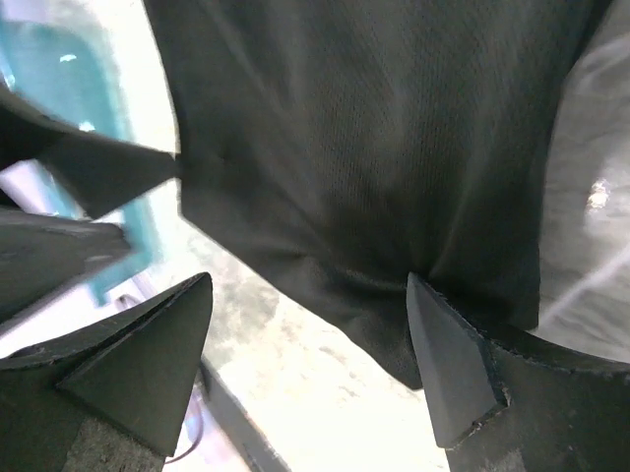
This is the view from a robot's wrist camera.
[INFO] the spot at pixel (x=192, y=365) vs the spot at pixel (x=158, y=289) nearer camera: the spot at pixel (x=192, y=365)
[INFO] the spot at pixel (x=73, y=434) z-depth: 0.068 metres
[INFO] range the spot at pixel (x=550, y=367) to the spot at pixel (x=192, y=365): 0.105 metres
[INFO] point-to-point distance the spot at pixel (x=257, y=358)–the spot at pixel (x=101, y=420): 0.277 metres
[INFO] Distance (the spot at pixel (x=158, y=289), the spot at pixel (x=73, y=434)): 0.558 metres
[INFO] z offset the spot at pixel (x=257, y=358) from the spot at pixel (x=467, y=153): 0.230 metres
[INFO] distance camera to the spot at pixel (x=550, y=367): 0.061 metres
[INFO] the spot at pixel (x=101, y=420) distance to camera: 0.076 metres
